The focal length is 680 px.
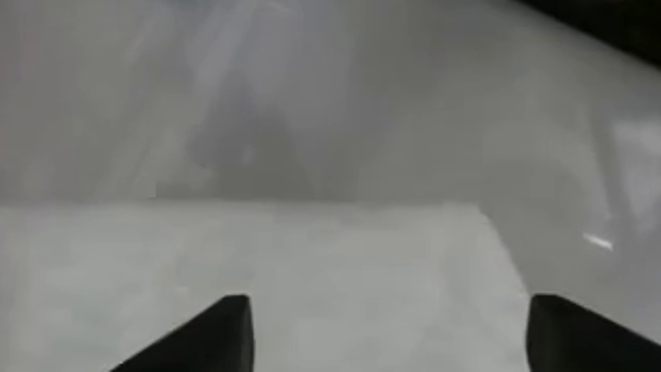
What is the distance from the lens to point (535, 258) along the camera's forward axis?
40.4 centimetres

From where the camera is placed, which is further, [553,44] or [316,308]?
[553,44]

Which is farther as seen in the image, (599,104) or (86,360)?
(599,104)

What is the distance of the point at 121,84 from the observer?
37.9 cm

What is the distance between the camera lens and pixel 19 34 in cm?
37.6

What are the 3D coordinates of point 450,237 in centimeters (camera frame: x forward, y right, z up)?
(38.4, 6.8, -3.0)

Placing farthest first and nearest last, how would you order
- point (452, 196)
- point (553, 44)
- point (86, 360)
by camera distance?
point (553, 44), point (452, 196), point (86, 360)

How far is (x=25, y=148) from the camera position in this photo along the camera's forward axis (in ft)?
1.08

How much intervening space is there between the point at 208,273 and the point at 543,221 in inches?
8.91

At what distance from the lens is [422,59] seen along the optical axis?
500 mm

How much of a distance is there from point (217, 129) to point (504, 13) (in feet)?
1.05

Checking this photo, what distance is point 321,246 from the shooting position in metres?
0.35

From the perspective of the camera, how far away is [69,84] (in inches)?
14.39

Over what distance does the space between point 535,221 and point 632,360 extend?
36.0 centimetres

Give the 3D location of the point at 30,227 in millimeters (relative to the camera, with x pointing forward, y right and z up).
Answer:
(300, -135, -19)

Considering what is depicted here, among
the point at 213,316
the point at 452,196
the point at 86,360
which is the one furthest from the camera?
the point at 452,196

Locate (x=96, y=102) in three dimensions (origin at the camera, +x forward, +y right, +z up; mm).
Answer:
(364, -126, 45)

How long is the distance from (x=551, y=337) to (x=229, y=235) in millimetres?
251

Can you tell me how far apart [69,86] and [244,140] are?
9.8 centimetres

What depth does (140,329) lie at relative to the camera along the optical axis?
0.28 meters

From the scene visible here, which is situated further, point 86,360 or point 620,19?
point 620,19

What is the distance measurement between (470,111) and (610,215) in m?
0.12

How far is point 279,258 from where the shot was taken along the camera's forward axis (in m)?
0.33
